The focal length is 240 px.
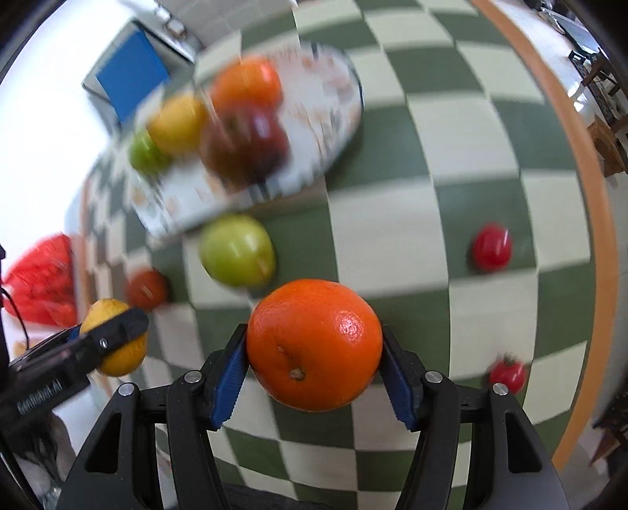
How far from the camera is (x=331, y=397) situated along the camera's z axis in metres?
0.084

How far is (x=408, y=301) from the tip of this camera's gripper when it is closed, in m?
0.077

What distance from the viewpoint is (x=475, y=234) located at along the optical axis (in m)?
0.144

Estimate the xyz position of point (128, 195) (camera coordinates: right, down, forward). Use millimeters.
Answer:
(-286, -111, 286)

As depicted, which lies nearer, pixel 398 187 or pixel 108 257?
pixel 398 187

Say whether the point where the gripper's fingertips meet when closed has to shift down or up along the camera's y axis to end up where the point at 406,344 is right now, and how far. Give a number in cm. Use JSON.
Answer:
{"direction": "down", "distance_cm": 2.1}

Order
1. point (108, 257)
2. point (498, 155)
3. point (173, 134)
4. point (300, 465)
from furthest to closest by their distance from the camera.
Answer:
point (108, 257), point (300, 465), point (173, 134), point (498, 155)

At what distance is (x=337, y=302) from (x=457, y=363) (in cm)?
12.9

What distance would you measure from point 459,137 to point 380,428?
24.8cm

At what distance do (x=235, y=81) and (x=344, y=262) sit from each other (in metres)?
0.171

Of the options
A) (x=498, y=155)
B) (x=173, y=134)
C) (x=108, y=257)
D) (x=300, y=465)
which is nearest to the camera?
(x=498, y=155)

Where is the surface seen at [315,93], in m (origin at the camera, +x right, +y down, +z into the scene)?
(0.003, -0.148, 0.169)

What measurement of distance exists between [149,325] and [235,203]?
23.2 cm

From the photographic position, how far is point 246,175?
0.156 meters

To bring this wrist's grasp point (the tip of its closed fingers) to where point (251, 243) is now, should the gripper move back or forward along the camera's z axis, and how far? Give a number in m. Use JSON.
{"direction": "forward", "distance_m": 0.032}

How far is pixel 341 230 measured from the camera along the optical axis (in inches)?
7.00

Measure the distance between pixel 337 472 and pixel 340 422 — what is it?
7.7 cm

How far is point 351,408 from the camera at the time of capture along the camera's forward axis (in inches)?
7.03

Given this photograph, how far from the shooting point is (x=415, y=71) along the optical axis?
14.8 cm

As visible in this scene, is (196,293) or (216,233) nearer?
(216,233)

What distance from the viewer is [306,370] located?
3.28 inches

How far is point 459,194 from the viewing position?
14.6 cm

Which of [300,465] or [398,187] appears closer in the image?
[398,187]

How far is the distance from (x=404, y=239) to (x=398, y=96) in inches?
4.85

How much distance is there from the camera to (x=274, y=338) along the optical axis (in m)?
0.089

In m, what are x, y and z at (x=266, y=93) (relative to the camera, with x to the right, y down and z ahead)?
(-0.037, -0.141, 0.159)

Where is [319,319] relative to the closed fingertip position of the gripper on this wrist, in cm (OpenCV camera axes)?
(0.2, -1.7, -4.2)
